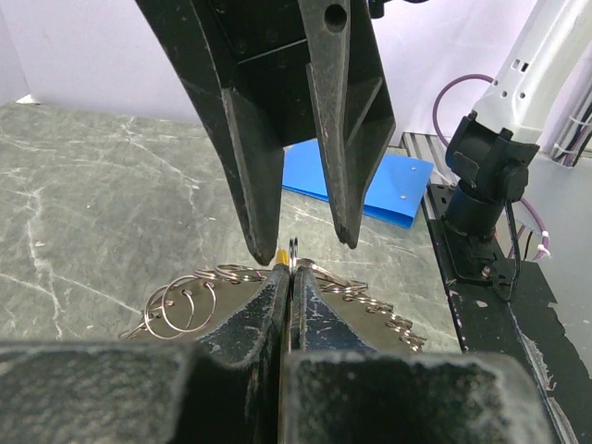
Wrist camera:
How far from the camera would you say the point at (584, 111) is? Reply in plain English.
65.9 centimeters.
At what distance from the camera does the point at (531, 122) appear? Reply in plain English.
That's 39.6 centimeters.
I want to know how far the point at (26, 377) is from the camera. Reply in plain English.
Roughly 3.3 centimeters from the viewpoint.
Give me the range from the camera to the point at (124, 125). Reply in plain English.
Close to 68.6 centimeters.
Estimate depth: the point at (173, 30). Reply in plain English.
That's 15.2 centimeters.
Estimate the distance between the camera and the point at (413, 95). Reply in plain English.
That's 71.0 centimeters.
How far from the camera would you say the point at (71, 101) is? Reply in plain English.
Approximately 77.6 centimeters.
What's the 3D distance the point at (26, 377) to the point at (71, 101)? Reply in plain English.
It comes to 88.2 centimeters.
